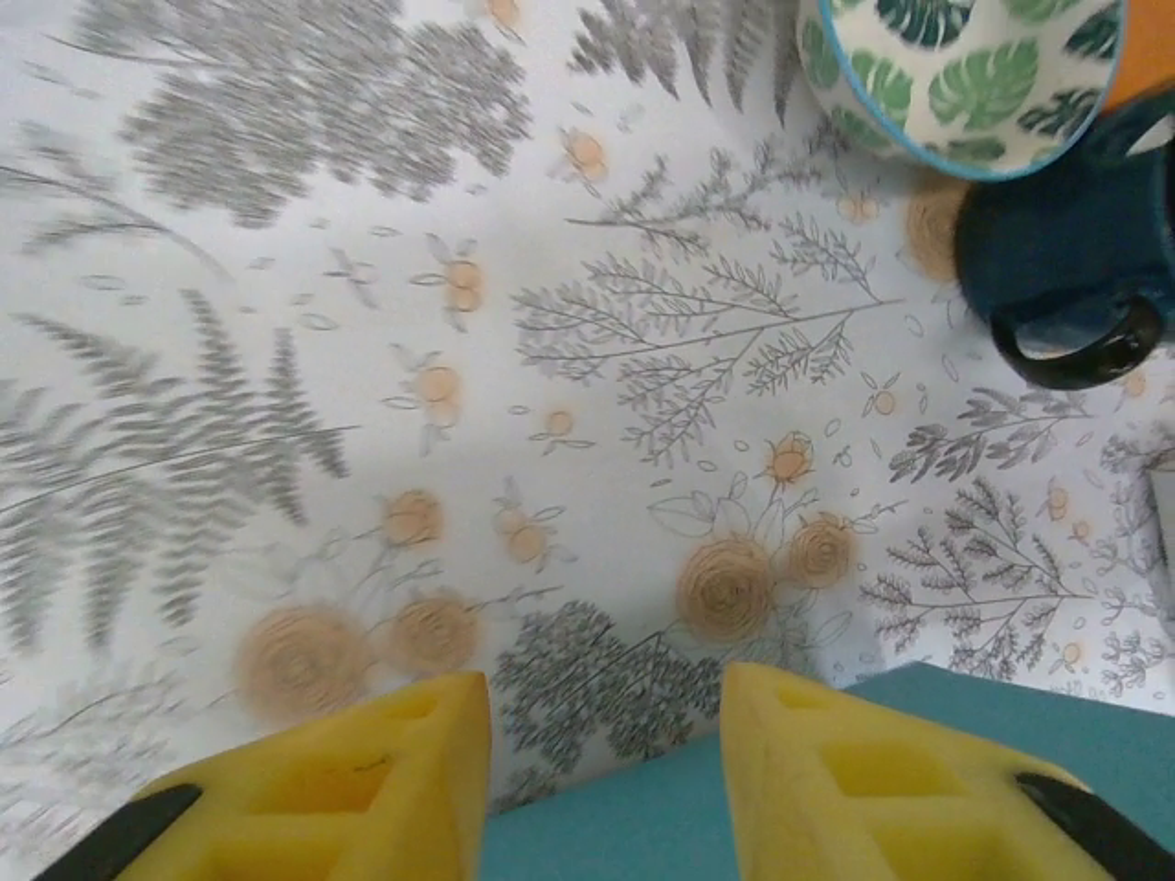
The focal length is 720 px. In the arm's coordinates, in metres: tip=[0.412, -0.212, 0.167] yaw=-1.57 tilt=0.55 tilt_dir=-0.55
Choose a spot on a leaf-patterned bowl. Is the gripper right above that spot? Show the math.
Leaf-patterned bowl: at (955, 76)
Going straight down, the gripper lands at: (466, 551)
Offset right in the picture ≈ 0.187 m
Offset up in the picture ≈ 0.175 m
Picture right, in the arm's axes = (cos(yaw), sin(yaw)) = (cos(-1.57), sin(-1.57)) = (0.001, -1.000)
Picture up, in the arm's axes = (-sin(yaw), cos(yaw)) = (1.000, 0.001)
Move = offset right × picture right + offset up × picture up = 0.187 × (0.001, -1.000) + 0.175 × (1.000, 0.001) = (0.175, -0.187) m
Target = tip + move = (0.412, -0.212) + (0.175, -0.187) = (0.587, -0.399) m
Length of the move = √(0.175² + (-0.187)²) = 0.256 m
Lined up (within 0.02 m)? 0.256 ≥ 0.02, so no
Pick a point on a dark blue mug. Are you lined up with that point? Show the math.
Dark blue mug: at (1065, 257)
Going straight down, the gripper lands at: (466, 551)
Offset right in the picture ≈ 0.197 m
Offset up in the picture ≈ 0.096 m
Picture right, in the arm's axes = (cos(yaw), sin(yaw)) = (cos(-1.57), sin(-1.57)) = (0.001, -1.000)
Picture up, in the arm's axes = (-sin(yaw), cos(yaw)) = (1.000, 0.001)
Move = offset right × picture right + offset up × picture up = 0.197 × (0.001, -1.000) + 0.096 × (1.000, 0.001) = (0.096, -0.197) m
Target = tip + move = (0.412, -0.212) + (0.096, -0.197) = (0.508, -0.409) m
Length of the move = √(0.096² + (-0.197)²) = 0.219 m
Lined up (within 0.02 m)? 0.219 ≥ 0.02, so no
